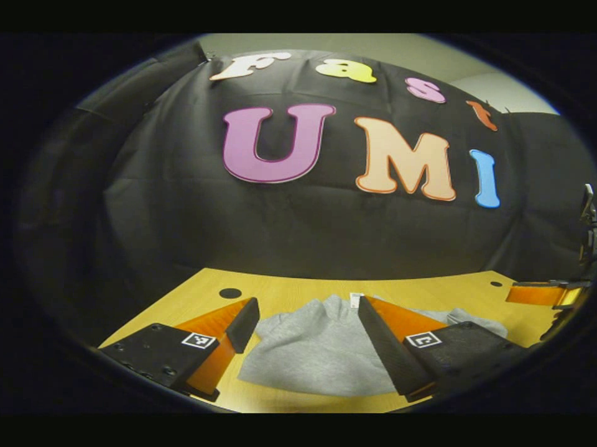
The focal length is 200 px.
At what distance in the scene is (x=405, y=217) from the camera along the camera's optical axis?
0.55 metres

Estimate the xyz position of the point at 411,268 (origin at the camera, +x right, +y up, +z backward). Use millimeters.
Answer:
(381, -172, -579)

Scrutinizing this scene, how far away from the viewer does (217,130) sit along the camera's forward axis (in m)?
0.54

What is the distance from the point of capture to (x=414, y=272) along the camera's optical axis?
0.58 metres

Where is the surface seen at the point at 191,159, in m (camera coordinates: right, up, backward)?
(-0.346, 0.232, -0.541)

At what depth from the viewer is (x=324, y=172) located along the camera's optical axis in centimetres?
55.9

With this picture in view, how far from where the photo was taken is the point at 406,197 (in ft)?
1.77

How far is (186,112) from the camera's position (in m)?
0.51

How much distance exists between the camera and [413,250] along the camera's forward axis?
56.0 cm

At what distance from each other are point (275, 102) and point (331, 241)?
0.55 m

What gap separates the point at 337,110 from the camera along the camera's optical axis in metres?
0.53

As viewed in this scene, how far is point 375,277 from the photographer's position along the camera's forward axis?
2.004 ft

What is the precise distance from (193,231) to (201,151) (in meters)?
0.29

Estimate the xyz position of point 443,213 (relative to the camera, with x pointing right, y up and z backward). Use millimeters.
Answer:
(461, 42, -514)

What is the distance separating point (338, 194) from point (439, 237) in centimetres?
37.6

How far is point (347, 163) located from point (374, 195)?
13.5cm

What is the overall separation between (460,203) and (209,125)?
0.88 metres

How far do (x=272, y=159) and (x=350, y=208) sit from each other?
0.29 metres
